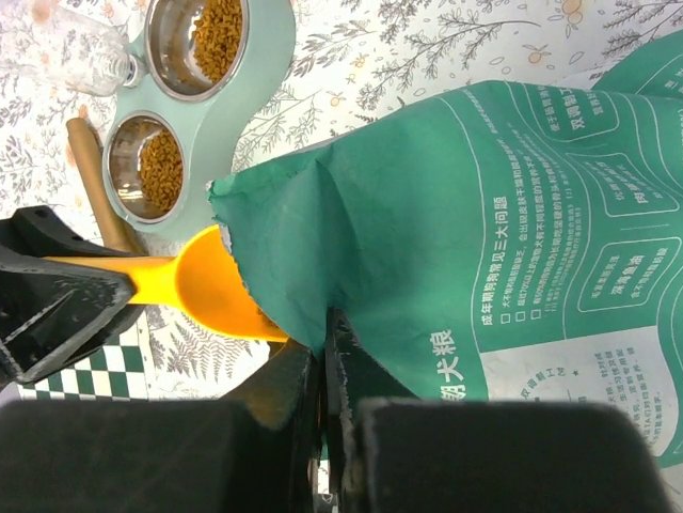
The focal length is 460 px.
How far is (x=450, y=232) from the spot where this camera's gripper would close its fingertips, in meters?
0.052

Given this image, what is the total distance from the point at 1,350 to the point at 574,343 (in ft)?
0.902

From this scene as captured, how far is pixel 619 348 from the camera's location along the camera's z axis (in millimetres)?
167

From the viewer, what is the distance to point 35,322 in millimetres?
240

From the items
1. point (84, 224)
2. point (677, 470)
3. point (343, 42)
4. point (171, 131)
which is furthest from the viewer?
point (84, 224)

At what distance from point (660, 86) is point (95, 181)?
57.4 cm

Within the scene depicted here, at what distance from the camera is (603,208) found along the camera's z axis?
0.557 feet

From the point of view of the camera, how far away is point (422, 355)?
0.513ft

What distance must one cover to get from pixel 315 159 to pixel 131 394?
591 millimetres

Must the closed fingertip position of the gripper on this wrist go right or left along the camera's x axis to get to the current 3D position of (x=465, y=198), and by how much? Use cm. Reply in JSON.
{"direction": "right", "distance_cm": 4.8}

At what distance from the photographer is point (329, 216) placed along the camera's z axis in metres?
0.139

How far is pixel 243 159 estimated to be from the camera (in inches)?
19.74

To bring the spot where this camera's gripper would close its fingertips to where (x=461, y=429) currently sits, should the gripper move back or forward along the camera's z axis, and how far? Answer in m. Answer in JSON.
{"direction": "back", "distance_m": 0.116}

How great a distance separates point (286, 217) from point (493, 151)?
80 mm

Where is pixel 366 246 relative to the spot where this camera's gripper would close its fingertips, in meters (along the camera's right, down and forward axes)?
(0.014, -0.023, 0.006)

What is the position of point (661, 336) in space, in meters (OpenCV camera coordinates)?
(0.116, 0.029, 0.169)

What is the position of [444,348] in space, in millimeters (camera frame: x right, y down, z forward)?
(35, 31, 158)

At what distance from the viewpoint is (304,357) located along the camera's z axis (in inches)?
4.00

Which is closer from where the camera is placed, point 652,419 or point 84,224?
point 652,419

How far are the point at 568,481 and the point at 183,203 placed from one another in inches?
19.21

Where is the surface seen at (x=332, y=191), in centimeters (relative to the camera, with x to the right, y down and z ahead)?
(-0.3, -2.0, 14.6)

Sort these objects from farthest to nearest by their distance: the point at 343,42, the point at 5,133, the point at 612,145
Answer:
1. the point at 5,133
2. the point at 343,42
3. the point at 612,145

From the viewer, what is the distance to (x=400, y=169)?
0.159m

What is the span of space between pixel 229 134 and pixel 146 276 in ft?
0.963

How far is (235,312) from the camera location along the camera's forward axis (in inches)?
9.22

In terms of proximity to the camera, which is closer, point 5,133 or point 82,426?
point 82,426

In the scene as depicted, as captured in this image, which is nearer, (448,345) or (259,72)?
(448,345)
